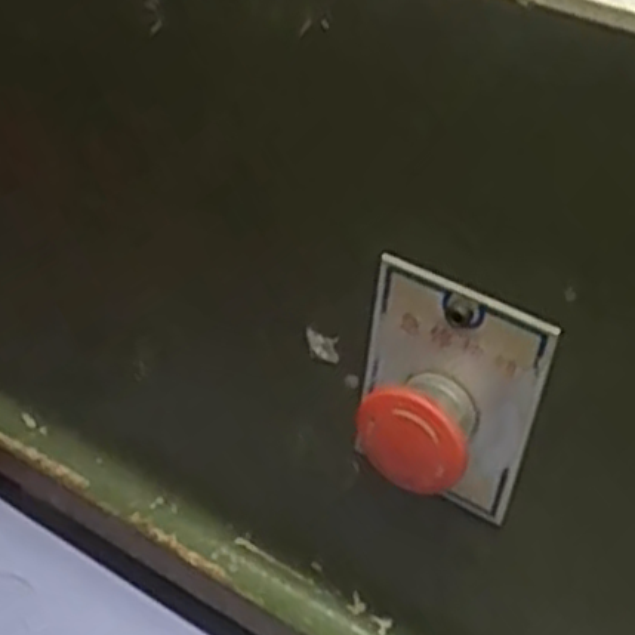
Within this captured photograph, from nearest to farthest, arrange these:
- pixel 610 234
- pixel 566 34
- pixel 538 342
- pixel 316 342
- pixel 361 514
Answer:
pixel 566 34 → pixel 610 234 → pixel 538 342 → pixel 316 342 → pixel 361 514

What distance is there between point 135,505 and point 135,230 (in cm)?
13.7

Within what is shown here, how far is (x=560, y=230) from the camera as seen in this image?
27.5 centimetres

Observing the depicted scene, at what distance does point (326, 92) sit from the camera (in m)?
0.29

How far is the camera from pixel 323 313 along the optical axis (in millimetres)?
346

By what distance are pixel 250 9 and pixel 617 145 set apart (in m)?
0.11

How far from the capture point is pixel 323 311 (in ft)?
1.14

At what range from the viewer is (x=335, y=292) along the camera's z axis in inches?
13.31

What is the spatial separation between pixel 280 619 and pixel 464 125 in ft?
0.80

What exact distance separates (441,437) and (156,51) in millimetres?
153

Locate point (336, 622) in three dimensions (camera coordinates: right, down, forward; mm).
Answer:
(8, 128, 421)

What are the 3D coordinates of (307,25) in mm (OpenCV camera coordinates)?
(-3, -84, 283)

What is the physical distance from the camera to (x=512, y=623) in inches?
14.93

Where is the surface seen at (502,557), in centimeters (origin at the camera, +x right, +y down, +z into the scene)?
(6.7, 8.6, 36.0)

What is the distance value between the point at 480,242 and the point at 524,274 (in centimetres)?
1.6

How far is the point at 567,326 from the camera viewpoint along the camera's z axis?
0.29 meters

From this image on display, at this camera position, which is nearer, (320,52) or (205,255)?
(320,52)

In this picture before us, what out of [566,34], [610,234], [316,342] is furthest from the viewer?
[316,342]

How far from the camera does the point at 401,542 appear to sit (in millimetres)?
388

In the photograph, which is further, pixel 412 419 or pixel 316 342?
pixel 316 342

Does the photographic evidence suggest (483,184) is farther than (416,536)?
No

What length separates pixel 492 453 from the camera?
33.2 cm

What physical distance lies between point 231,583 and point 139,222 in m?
0.16
